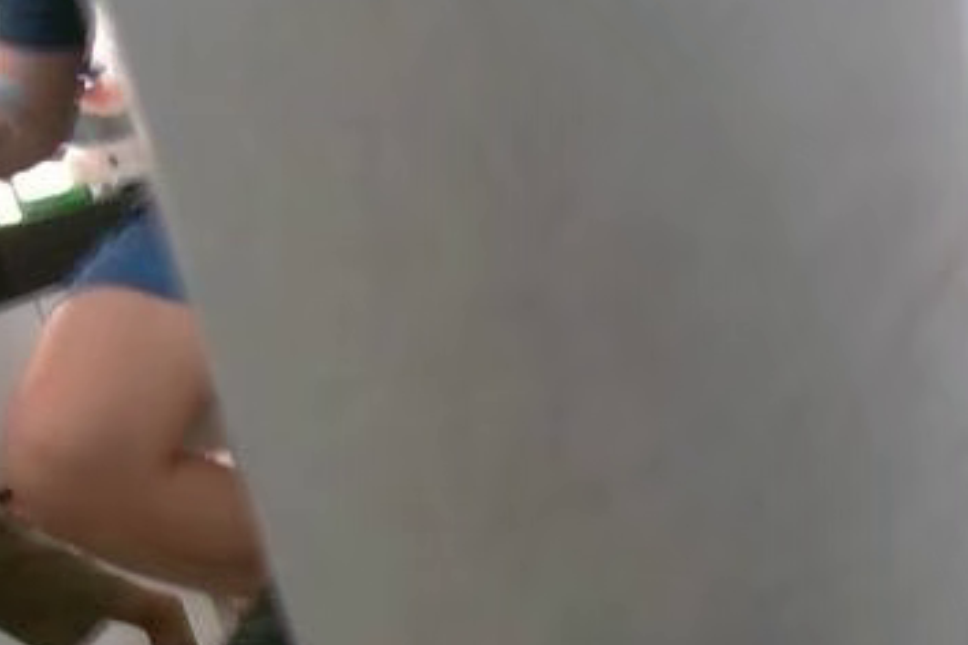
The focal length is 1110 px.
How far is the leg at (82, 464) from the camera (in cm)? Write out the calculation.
Actual size: about 14.7 cm
Edge pixels: (12, 485), (190, 434)
Size in pixels = sqrt((190 - 12)^2 + (485 - 434)^2) = 185 px
Depth = focal length * actual size / size in pixels = 1110 * 14.7 / 185 = 88.2 cm
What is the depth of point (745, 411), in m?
0.06
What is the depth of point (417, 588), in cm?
6.6
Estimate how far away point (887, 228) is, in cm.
6.3
